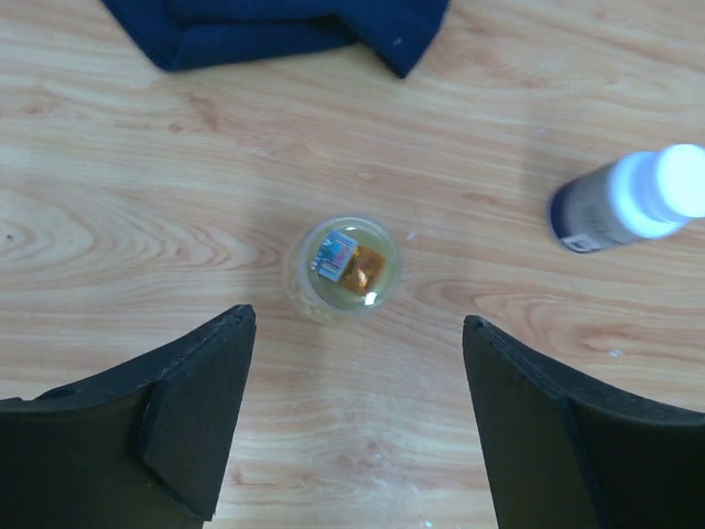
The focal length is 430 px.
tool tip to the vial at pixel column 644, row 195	17.4 cm
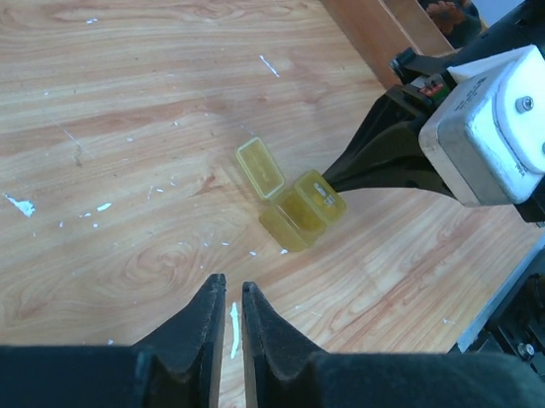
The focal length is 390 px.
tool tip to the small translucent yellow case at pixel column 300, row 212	14.0 cm
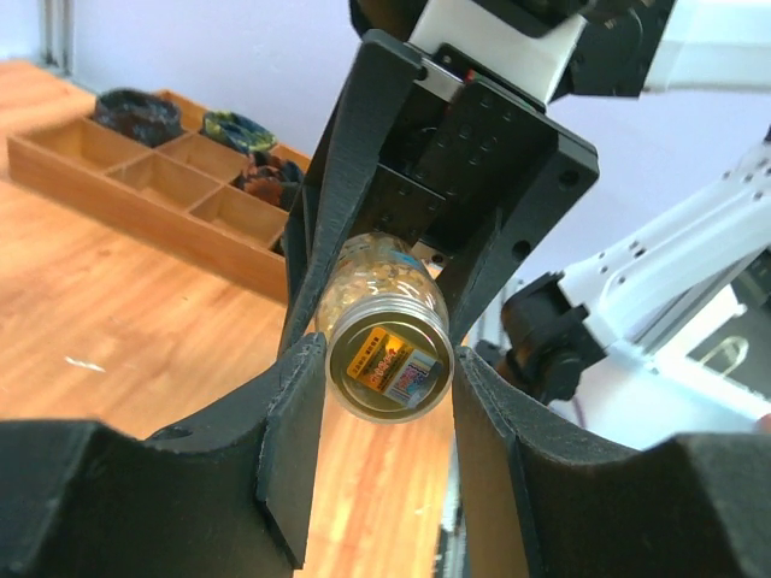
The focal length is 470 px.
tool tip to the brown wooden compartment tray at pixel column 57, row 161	44.8 cm
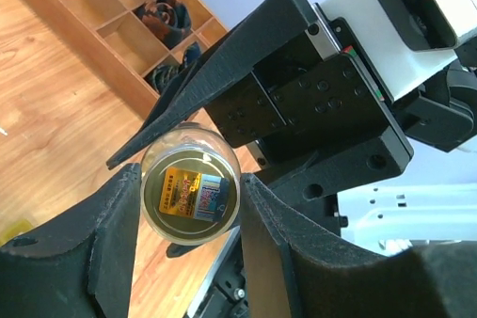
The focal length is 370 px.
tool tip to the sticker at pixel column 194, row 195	0.9 cm
